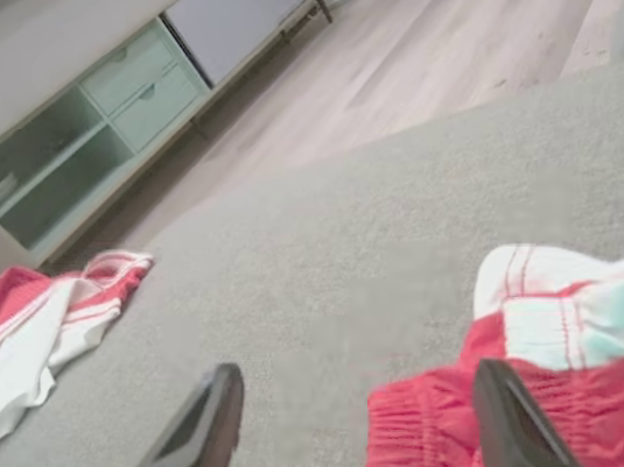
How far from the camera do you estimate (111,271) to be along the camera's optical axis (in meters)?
0.530

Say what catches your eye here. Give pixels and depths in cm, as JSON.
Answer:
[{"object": "low cabinet", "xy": [128, 101], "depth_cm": 219.2}]

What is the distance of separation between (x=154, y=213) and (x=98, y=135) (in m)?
0.325

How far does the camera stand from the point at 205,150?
2475mm

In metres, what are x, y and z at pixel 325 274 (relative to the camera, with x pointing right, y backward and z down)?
(0.007, -0.297, 0.021)

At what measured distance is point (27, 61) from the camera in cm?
226.7

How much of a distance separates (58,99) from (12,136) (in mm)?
203

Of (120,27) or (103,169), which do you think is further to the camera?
(120,27)

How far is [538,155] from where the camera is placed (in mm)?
273

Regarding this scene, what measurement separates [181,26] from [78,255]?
0.957 m

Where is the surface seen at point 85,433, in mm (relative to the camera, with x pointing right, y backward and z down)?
(-130, -321, 114)

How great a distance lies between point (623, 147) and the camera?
0.240 metres

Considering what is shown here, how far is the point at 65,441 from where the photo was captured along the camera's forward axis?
329 millimetres

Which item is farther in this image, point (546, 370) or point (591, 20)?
point (591, 20)

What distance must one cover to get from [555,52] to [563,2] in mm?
299

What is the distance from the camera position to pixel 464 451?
0.428 ft

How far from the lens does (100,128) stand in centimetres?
213.1

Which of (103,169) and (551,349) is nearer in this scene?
(551,349)
